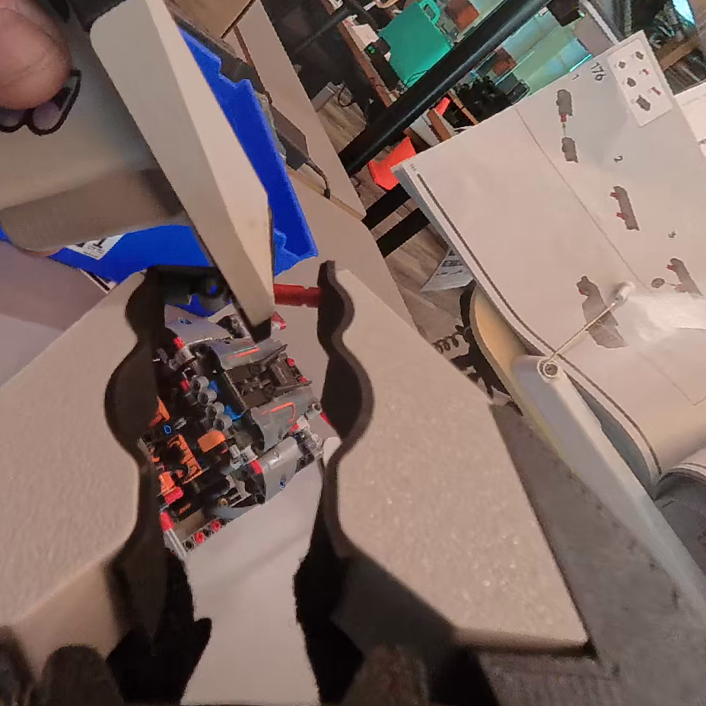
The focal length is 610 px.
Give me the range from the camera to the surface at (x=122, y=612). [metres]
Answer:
0.069 metres.
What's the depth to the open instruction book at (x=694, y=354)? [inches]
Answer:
Its depth is about 16.7 inches.
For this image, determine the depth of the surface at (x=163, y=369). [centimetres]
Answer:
That's 33.8 centimetres.
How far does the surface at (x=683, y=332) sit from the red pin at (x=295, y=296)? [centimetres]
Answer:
That's roughly 36.2 centimetres.
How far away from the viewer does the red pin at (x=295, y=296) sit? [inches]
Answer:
Somewhere near 5.4 inches.
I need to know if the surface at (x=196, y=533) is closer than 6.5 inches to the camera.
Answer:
no
